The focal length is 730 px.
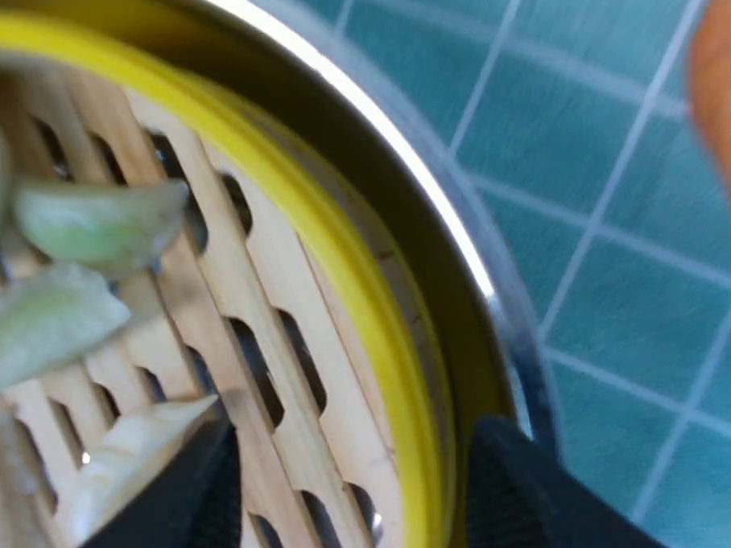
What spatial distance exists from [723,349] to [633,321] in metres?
0.026

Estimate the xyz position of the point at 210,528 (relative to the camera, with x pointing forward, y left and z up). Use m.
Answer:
(0.097, 0.021, -0.034)

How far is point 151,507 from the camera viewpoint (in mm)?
85

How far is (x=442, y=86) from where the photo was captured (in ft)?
0.735

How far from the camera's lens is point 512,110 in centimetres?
22.2

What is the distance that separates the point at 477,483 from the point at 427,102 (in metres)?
0.141

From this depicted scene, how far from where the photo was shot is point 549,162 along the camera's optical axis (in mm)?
222

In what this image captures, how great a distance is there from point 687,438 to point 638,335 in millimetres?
34

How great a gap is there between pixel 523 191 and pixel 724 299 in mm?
65

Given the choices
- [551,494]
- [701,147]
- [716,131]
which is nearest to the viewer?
[551,494]

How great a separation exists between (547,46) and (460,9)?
0.028m

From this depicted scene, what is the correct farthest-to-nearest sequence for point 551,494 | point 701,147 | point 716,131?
point 701,147 > point 716,131 > point 551,494

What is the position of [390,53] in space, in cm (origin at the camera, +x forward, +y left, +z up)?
(22.5, -0.8, 6.7)

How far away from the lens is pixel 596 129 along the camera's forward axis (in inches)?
8.66

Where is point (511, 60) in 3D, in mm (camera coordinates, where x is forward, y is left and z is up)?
(221, -43, 63)

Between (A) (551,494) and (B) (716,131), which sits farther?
(B) (716,131)

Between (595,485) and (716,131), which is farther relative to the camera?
(595,485)

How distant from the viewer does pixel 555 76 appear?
22.0cm

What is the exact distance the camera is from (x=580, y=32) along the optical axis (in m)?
0.218

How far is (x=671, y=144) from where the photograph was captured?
0.715 ft

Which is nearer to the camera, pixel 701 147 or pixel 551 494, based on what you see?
pixel 551 494

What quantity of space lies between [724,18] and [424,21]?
0.263ft

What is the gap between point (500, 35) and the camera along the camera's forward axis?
0.722ft
